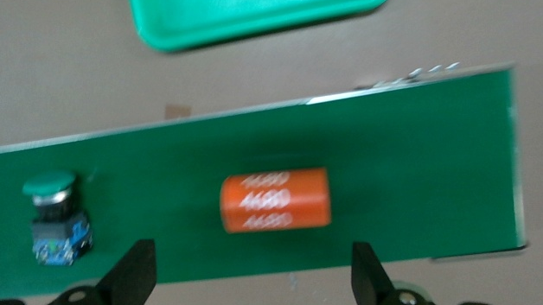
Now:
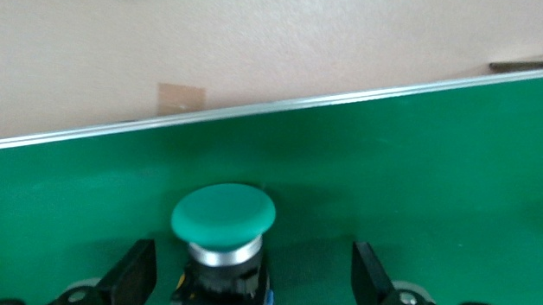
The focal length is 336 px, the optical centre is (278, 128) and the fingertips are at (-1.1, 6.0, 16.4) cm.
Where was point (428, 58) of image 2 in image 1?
[318, 84]
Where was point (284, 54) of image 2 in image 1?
[234, 85]
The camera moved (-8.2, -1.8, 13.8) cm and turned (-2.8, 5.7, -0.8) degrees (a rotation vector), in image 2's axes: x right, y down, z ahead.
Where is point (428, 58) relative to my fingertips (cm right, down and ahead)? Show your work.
In image 1: (318, 84)
Lens distortion: small
With the camera's turn undone = (318, 84) rotated by (2.8, -5.7, 0.8) degrees = (285, 68)
Disparity in x = 285 - 428 = -143 px
Pixels from centre = 285 - 278 = 7 px
Depth = (focal length · move right - pixels from centre · move ahead) / disparity = (336 · (-8.2) - 7 · 13.8) / (-143) = (-2755.2 - 96.6) / (-143) = -2851.8 / (-143) = 19.9 cm
Right of the camera = (x - centre x) · depth / focal length = (428 - 278) · 19.9 / 336 = 8.9 cm
Down from the camera = (y - centre y) · depth / focal length = (58 - 128) · 19.9 / 336 = -4.1 cm
From the fingertips = (right, down, depth) - fingertips = (8.9, -4.1, 19.9) - (-1.1, 6.0, 16.4) = (10.0, -10.1, 3.5) cm
If I closed now, would that point be between the fingertips? no
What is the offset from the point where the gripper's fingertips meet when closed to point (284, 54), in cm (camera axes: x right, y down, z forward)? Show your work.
In image 1: (234, 85)
Lens distortion: small
With the camera's turn undone = (234, 85) rotated by (2.8, -5.7, 0.8) degrees = (200, 66)
Disparity in x = 200 - 284 = -84 px
Pixels from centre = 200 - 278 = -78 px
Depth = (focal length · move right - pixels from centre · move ahead) / disparity = (336 · (-8.2) - (-78) · 13.8) / (-84) = (-2755.2 - (-1076.4)) / (-84) = -1678.8 / (-84) = 20.0 cm
Right of the camera = (x - centre x) · depth / focal length = (284 - 278) · 20.0 / 336 = 0.4 cm
Down from the camera = (y - centre y) · depth / focal length = (54 - 128) · 20.0 / 336 = -4.4 cm
From the fingertips = (right, down, depth) - fingertips = (0.4, -4.4, 20.0) - (-1.1, 6.0, 16.4) = (1.5, -10.4, 3.6) cm
If I closed now, would that point be between the fingertips? no
